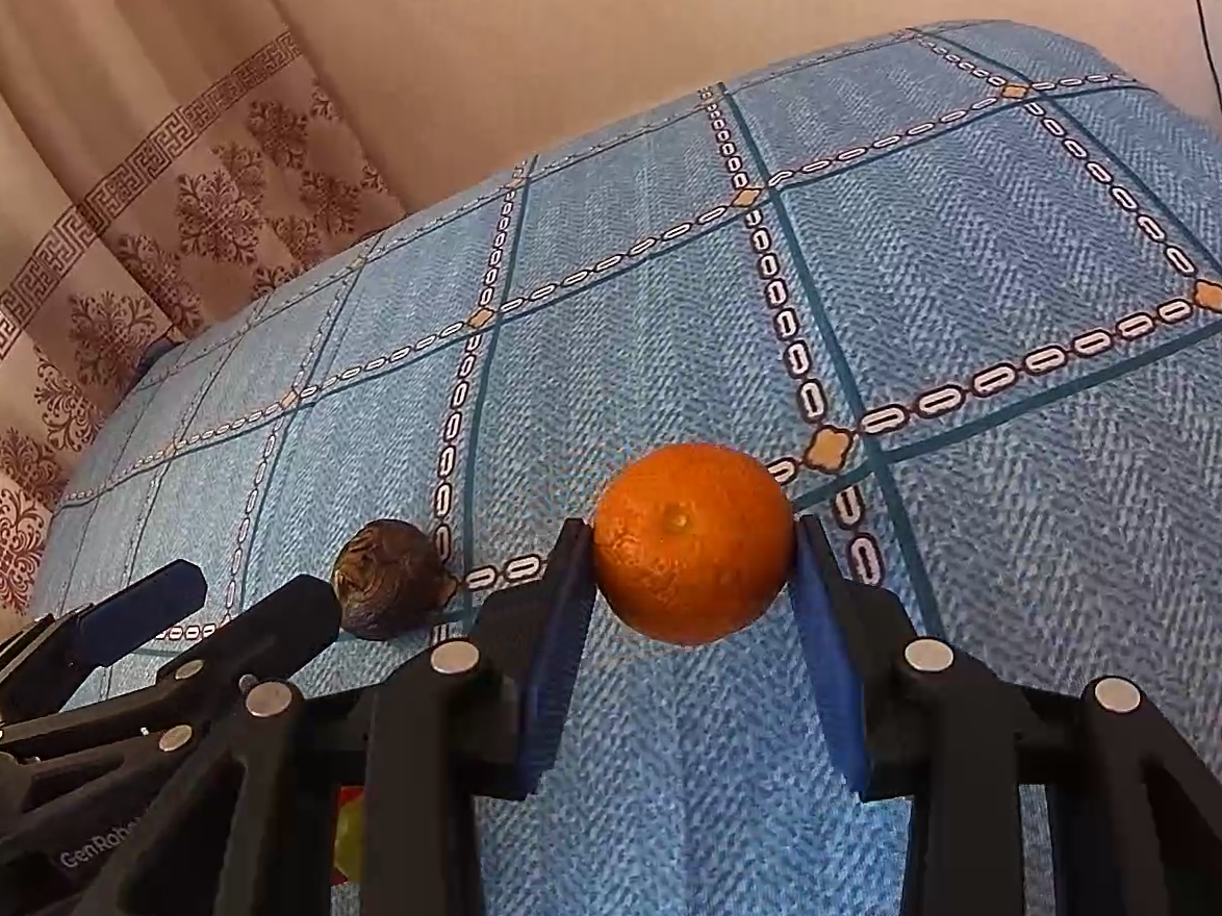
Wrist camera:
Query: How wide does the hand have to open to take the orange @ <694, 528>?
Result: 35 millimeters
Query: Along the viewing direction, how far away is the orange @ <694, 528>?
Result: 105 millimeters
